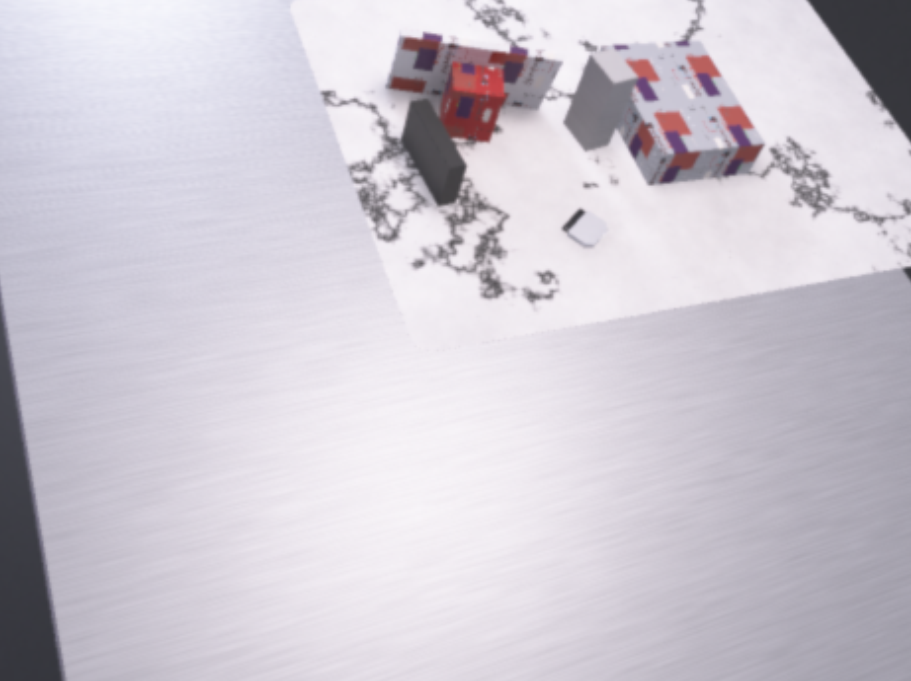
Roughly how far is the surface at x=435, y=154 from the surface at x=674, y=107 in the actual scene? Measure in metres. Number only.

0.26

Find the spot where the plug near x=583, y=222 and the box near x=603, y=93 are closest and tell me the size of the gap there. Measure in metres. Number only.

0.08

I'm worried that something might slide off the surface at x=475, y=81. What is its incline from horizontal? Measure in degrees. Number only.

1

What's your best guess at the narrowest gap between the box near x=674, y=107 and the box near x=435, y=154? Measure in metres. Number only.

0.20

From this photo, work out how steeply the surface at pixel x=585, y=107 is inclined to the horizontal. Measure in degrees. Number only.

90

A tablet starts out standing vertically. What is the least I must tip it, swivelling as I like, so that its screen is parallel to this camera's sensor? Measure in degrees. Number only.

54

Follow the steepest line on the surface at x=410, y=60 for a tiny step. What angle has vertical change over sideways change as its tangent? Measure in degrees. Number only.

75

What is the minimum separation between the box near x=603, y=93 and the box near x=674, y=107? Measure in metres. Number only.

0.02

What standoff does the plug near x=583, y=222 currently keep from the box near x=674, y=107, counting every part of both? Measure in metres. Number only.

0.08

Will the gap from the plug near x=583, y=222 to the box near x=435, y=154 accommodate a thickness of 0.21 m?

no

